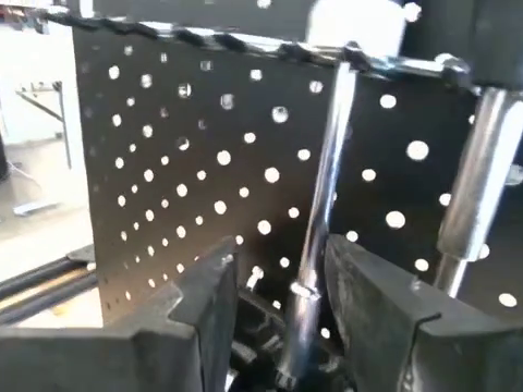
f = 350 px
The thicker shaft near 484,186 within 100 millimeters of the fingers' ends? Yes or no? yes
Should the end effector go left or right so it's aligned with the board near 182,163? left
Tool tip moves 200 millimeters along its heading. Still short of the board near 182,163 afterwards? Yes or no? no
